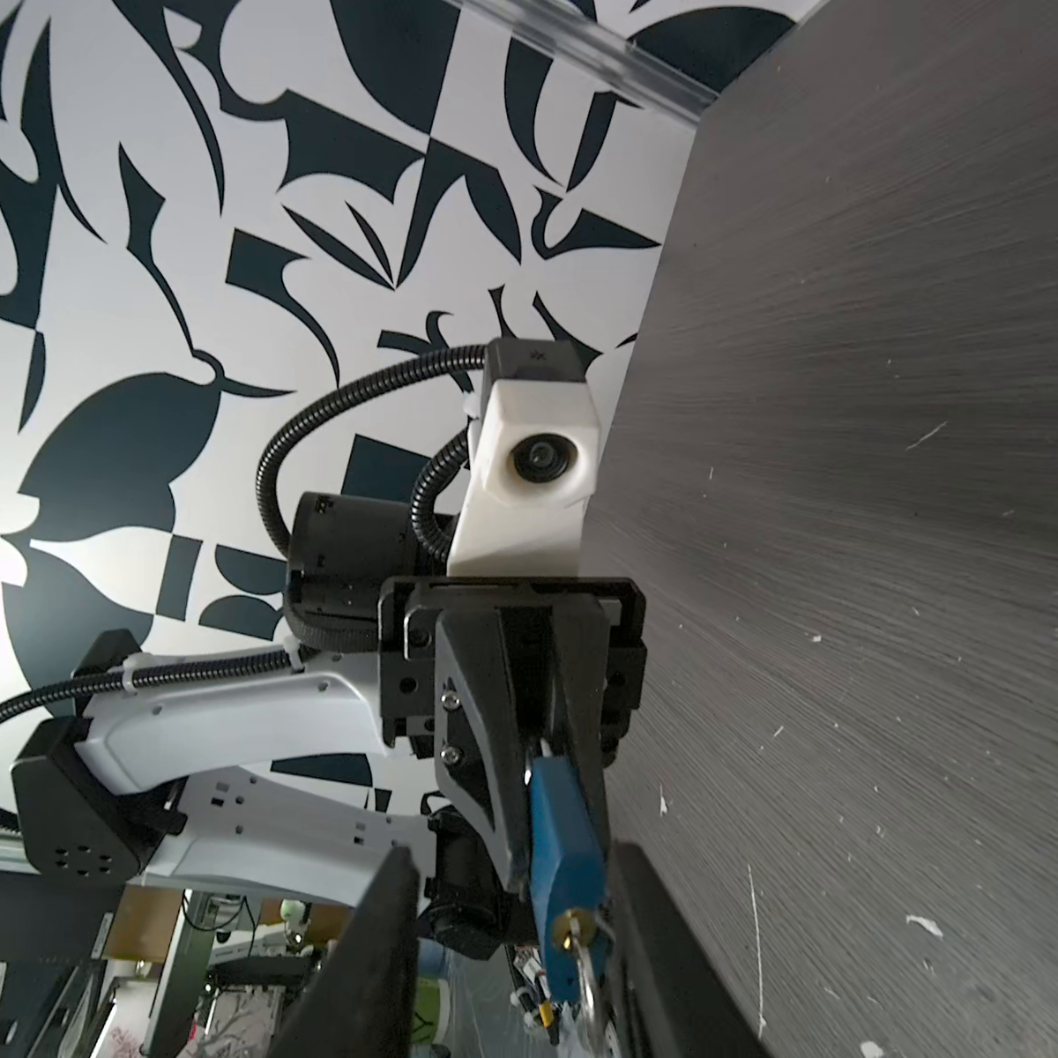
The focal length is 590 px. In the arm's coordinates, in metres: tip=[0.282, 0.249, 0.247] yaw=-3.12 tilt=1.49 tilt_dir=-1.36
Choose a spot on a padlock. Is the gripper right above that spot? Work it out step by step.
Padlock: pixel (562, 852)
Going straight down, the gripper lands: right of the picture
Offset right in the picture ~ -0.022 m
Offset up in the picture ~ 0.015 m
Picture right, in the arm's axes = (cos(yaw), sin(yaw)) = (cos(-3.12), sin(-3.12)) = (-1.000, -0.022)
Picture up, in the arm's axes = (-sin(yaw), cos(yaw)) = (0.022, -1.000)
Move = offset right * picture right + offset up * picture up = -0.022 * (-1.000, -0.022) + 0.015 * (0.022, -1.000) = (0.022, -0.015) m
New position = tip + move = (0.282, 0.249) + (0.022, -0.015) = (0.304, 0.234) m
Length of the move = sqrt(0.022**2 + (-0.015)**2) = 0.027 m
Lined up (within 0.02 m)? 0.027 >= 0.02, so no
